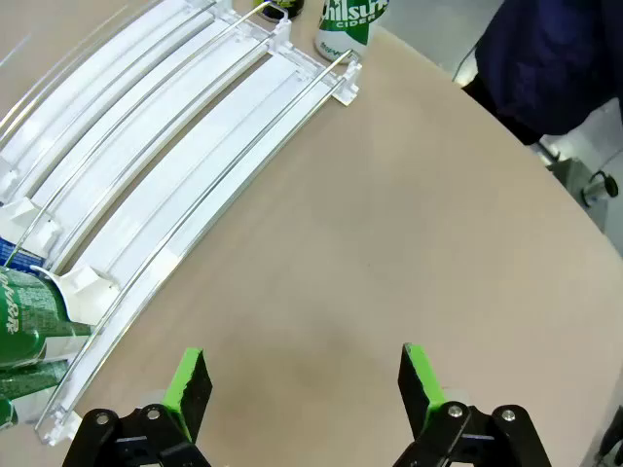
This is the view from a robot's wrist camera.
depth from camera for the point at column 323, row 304 26.2cm or so.
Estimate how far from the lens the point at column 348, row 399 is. I'd say 25.0cm.
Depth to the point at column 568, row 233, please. The camera is 32.2cm from the point at column 568, row 233.
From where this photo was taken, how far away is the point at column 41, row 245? Roughly 21.6cm.
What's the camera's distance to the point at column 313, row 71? The depth is 28.9cm.
